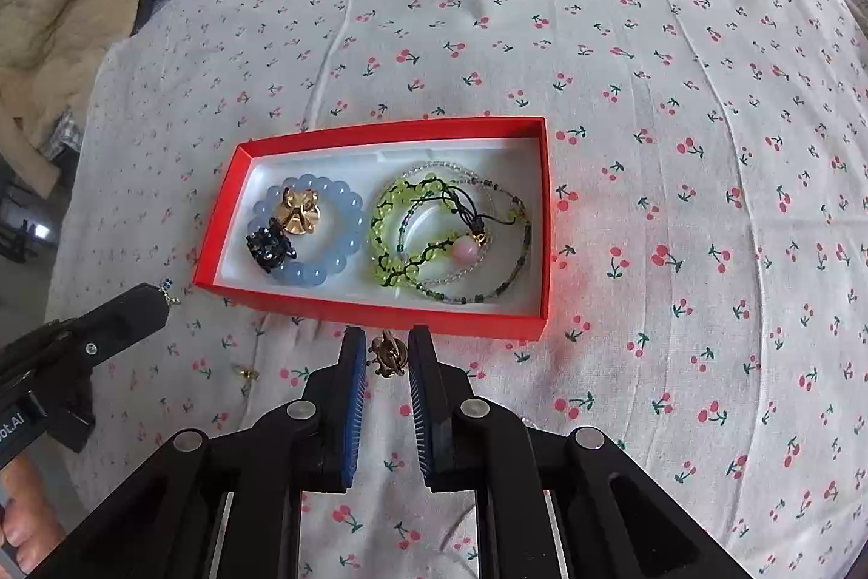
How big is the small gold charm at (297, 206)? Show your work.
Actual size ≈ 2.2 cm
Edges: (296, 234), (298, 192)
Apparent size = √((298 - 296)² + (234 - 192)²) = 42 px
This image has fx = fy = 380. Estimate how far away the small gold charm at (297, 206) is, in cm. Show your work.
Depth = focal length × actual size / apparent size = 380 × 2.2 / 42 = 19.9 cm
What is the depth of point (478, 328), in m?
0.15
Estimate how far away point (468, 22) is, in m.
0.25
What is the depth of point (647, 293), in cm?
15.3
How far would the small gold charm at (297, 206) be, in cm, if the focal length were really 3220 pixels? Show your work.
Depth = focal length × actual size / apparent size = 3220 × 2.2 / 42 = 168.7 cm
